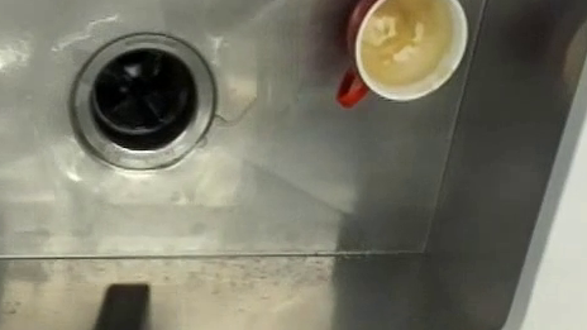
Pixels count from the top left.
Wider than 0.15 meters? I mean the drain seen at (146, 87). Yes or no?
No

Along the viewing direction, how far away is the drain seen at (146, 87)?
744 millimeters

